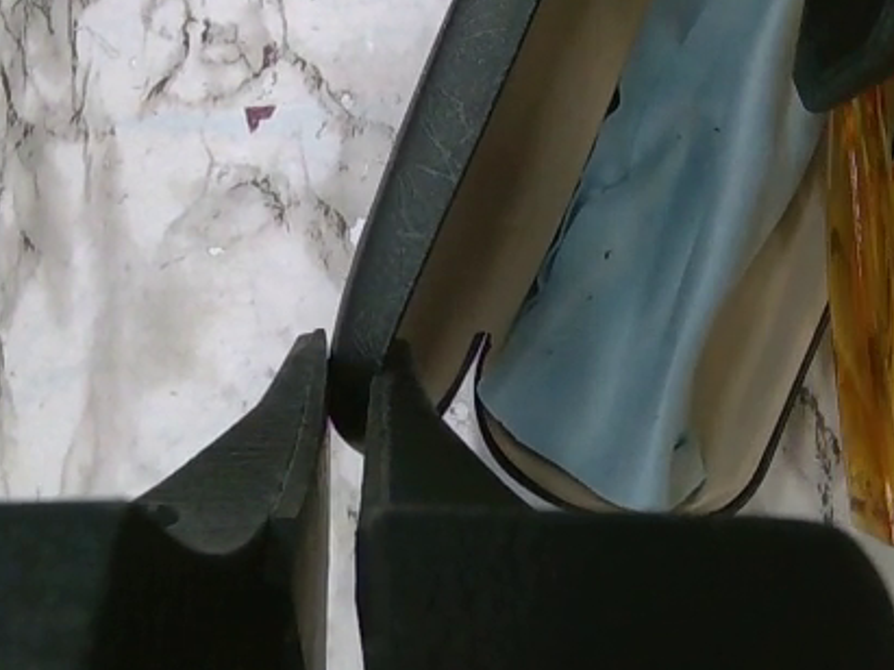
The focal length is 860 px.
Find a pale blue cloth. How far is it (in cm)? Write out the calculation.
Pixel: (703, 153)
Opposite edges: (598, 139), (777, 218)
Size in the image = √((777 − 598)² + (218 − 139)²) = 196 px
Physical size ≈ 3.9 cm
Distance from the camera = focal length × physical size ÷ size in the image = 860 × 3.9 ÷ 196 = 17.1 cm
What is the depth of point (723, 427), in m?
0.178
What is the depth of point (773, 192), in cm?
16.8
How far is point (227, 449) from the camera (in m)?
0.095
